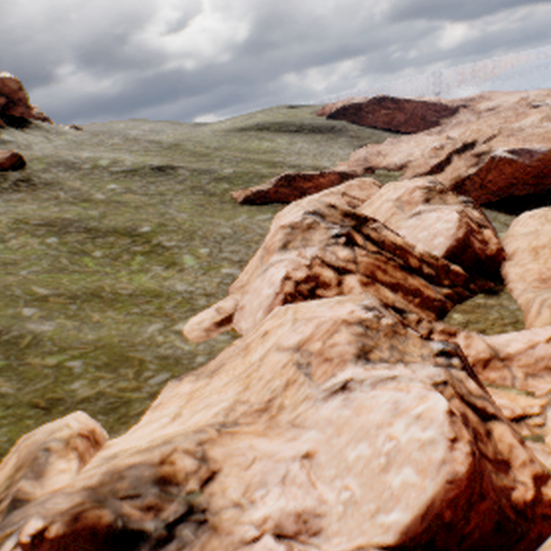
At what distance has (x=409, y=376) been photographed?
23.3 meters

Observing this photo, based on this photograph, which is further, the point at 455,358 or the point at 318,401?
the point at 455,358

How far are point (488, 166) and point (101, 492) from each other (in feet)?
181

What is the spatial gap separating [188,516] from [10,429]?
11.8 m

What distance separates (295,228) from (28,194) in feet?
111

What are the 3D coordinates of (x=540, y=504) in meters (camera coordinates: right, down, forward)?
(8.80, 7.43, 21.15)

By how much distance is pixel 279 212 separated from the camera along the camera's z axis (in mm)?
63348

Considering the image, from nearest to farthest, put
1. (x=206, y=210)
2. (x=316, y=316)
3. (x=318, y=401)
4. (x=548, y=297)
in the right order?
(x=318, y=401) → (x=316, y=316) → (x=548, y=297) → (x=206, y=210)

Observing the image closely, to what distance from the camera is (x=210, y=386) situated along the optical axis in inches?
1179

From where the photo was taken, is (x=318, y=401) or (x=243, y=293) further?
(x=243, y=293)

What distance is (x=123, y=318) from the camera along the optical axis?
40365 mm

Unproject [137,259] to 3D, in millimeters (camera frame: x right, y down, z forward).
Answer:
(-10123, -1556, 50589)

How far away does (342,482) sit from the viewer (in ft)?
69.6

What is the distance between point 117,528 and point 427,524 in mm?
9211

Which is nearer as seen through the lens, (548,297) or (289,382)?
(289,382)

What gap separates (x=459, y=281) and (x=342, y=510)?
89.7 ft

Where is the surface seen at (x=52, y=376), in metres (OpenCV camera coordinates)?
(-10.40, 4.51, 33.61)

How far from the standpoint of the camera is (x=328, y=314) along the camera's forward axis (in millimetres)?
28734

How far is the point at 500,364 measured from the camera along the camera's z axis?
34312mm

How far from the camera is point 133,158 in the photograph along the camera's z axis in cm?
7984

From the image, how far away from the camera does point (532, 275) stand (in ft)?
148

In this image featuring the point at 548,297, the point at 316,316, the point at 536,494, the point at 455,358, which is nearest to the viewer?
the point at 536,494

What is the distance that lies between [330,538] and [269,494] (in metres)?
2.48
